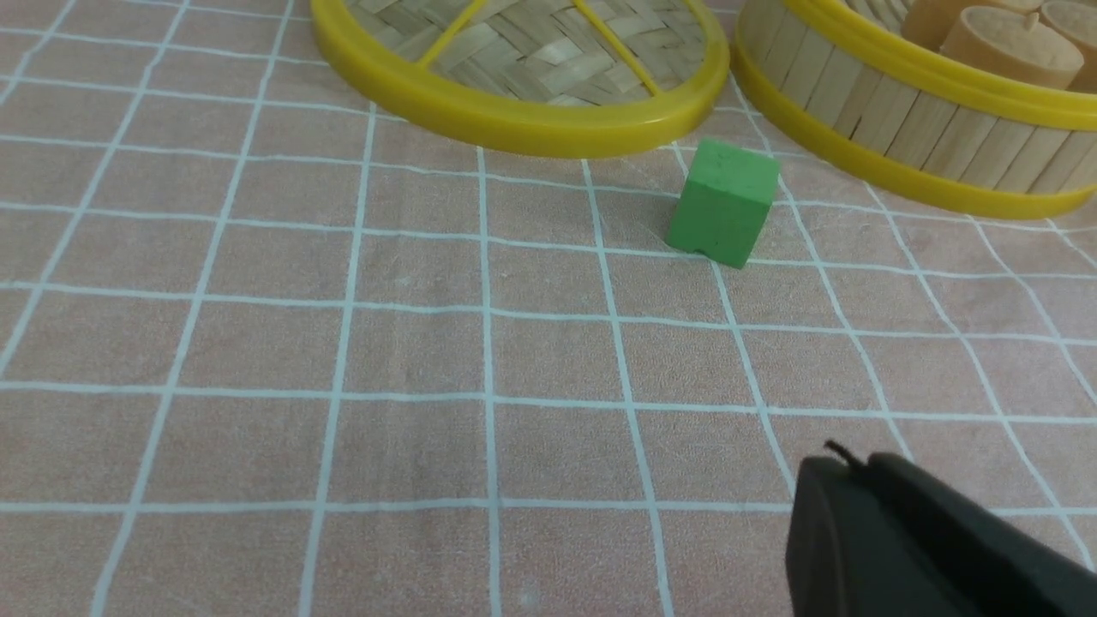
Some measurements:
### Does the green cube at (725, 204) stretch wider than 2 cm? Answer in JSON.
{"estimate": true}

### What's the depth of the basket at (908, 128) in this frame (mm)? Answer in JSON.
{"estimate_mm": 363}

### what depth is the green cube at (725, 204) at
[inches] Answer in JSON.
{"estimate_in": 11.9}

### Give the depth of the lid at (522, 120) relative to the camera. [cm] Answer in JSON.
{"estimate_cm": 33.8}

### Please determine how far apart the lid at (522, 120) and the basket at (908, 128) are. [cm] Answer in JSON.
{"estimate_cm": 18.1}

